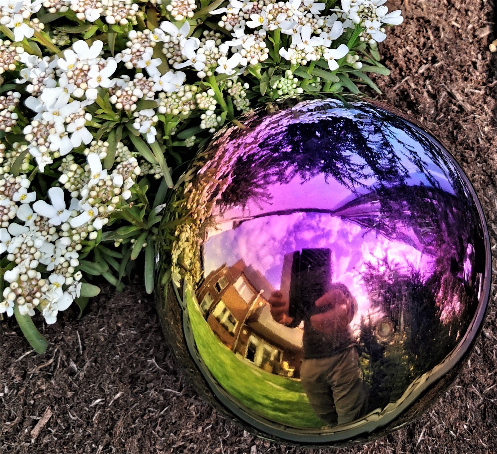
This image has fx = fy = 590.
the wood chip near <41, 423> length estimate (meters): 0.025
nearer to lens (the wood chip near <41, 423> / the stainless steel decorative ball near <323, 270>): stainless steel decorative ball
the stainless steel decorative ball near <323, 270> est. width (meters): 0.178
